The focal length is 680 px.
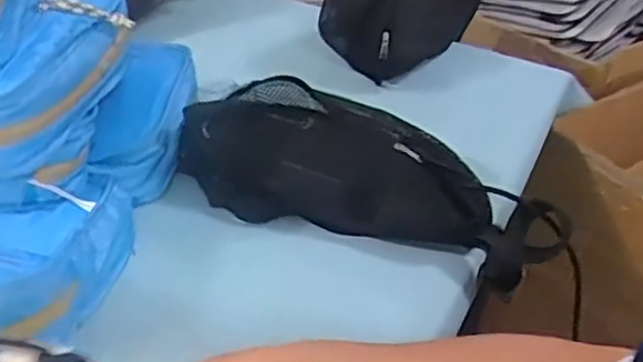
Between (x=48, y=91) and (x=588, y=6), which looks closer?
(x=48, y=91)

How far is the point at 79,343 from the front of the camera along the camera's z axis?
0.480m

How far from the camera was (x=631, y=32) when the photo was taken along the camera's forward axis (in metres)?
1.146

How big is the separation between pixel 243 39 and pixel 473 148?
30.5 centimetres

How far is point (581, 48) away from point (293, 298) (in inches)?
28.74

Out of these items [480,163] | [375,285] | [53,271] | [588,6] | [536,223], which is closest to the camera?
[53,271]

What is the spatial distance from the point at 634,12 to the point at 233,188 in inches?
32.73

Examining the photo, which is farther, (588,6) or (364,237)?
(588,6)

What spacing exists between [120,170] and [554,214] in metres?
0.369

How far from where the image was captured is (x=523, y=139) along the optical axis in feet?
2.650

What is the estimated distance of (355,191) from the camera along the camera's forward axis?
550 millimetres

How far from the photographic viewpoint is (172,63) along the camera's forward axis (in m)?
0.639

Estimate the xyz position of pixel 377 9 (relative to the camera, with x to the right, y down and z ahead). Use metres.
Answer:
(0.061, -0.188, 0.748)

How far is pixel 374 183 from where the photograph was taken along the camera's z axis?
54.7cm

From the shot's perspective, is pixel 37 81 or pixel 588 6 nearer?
pixel 37 81

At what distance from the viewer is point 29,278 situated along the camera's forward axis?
433mm

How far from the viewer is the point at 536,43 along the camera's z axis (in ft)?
3.361

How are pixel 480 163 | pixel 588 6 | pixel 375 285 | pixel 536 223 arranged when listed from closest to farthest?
pixel 375 285 < pixel 536 223 < pixel 480 163 < pixel 588 6

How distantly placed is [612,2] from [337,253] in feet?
2.410

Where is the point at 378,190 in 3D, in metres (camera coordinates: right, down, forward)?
(0.046, 0.008, 0.548)

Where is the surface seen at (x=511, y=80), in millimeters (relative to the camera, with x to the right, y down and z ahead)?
(235, -124, 843)

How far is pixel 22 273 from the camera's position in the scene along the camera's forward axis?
433 mm

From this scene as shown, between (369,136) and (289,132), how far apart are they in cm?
7.0
